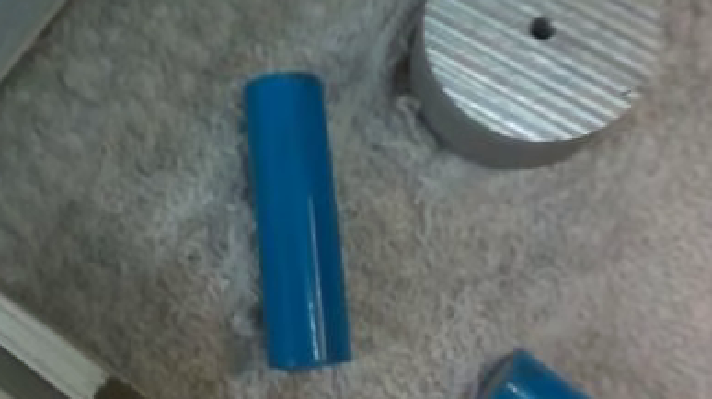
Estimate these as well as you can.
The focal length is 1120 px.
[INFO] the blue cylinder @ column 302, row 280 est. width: 2 centimetres
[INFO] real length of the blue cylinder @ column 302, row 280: 6 centimetres
